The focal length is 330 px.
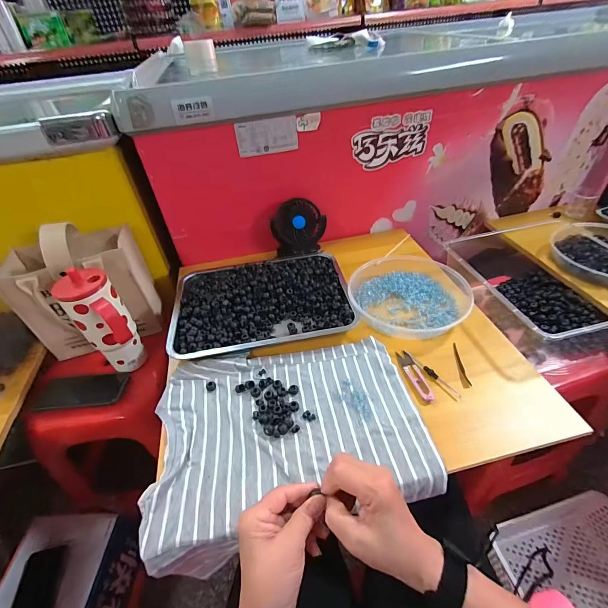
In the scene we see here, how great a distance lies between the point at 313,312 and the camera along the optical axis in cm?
64.4

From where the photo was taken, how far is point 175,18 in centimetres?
162.8

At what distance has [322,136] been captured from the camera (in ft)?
2.27

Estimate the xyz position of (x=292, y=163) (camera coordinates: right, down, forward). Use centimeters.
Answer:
(-2.5, -30.9, 72.0)

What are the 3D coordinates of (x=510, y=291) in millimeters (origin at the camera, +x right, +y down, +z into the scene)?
(477, -28, 754)

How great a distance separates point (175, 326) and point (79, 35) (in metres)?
1.93

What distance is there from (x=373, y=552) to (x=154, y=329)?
2.040 ft

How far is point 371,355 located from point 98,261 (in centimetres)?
53.6

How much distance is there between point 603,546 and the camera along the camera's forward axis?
743 millimetres

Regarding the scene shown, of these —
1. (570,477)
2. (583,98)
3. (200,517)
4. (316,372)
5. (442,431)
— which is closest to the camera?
(200,517)

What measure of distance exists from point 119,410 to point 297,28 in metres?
2.06

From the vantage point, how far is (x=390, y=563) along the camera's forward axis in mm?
285

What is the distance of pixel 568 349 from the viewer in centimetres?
63.2

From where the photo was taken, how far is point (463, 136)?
771mm

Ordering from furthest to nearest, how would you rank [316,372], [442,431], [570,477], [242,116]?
1. [570,477]
2. [242,116]
3. [316,372]
4. [442,431]

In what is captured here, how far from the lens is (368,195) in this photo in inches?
31.74

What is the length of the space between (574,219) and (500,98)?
42.8 cm

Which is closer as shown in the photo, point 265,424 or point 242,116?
point 265,424

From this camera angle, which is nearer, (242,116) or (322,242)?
(242,116)

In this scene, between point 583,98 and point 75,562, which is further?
point 583,98

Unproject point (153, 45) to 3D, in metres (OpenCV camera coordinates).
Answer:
(-0.732, -1.260, 1.590)

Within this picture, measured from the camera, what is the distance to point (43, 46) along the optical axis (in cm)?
153.8

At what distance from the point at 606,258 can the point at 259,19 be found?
185.0 cm
